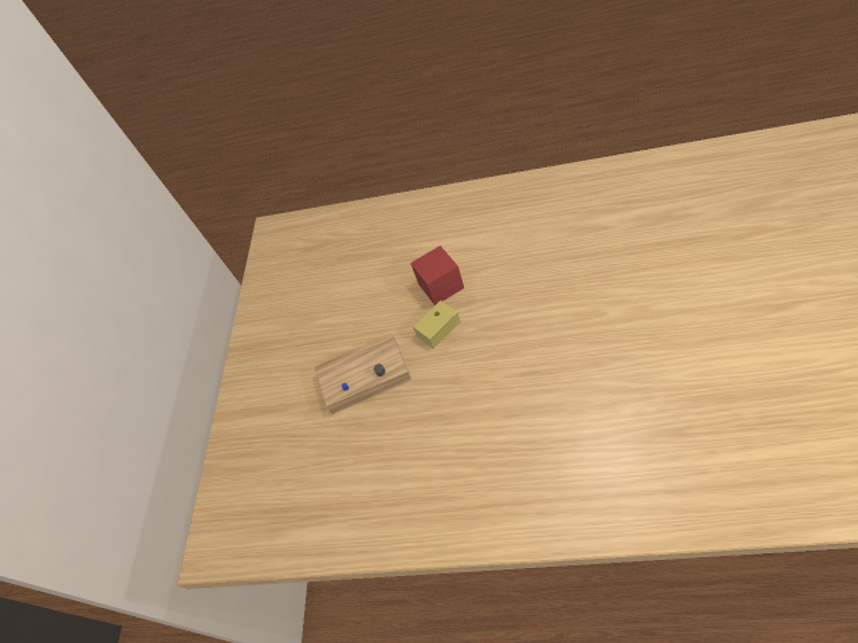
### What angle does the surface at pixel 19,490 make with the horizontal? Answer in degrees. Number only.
90

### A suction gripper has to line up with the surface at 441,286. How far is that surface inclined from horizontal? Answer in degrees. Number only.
89

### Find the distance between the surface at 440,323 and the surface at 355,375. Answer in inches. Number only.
6

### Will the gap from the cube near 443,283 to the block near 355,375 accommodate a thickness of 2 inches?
Yep.

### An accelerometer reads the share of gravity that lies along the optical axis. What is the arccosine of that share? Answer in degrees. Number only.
37

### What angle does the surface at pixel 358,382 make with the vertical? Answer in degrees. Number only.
89

